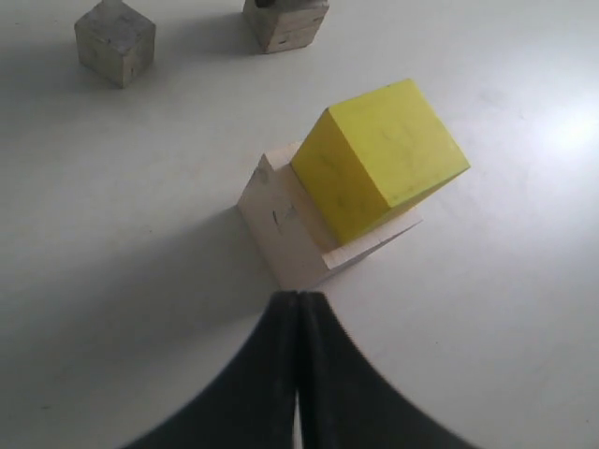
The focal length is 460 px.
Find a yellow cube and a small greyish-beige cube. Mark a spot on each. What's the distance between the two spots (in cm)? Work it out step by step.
Yellow cube: pixel (377, 152), depth: about 22.9 cm
Small greyish-beige cube: pixel (115, 36), depth: about 32.4 cm
Gap across the image: about 19.0 cm
Depth gap = 32.4 - 22.9 = 9.5 cm
Distance = sqrt(gap across the image^2 + depth gap^2) = sqrt(19.0^2 + 9.5^2) = 21.2 cm
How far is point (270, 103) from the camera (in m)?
0.395
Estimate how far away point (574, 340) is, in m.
0.397
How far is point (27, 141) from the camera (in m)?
0.314
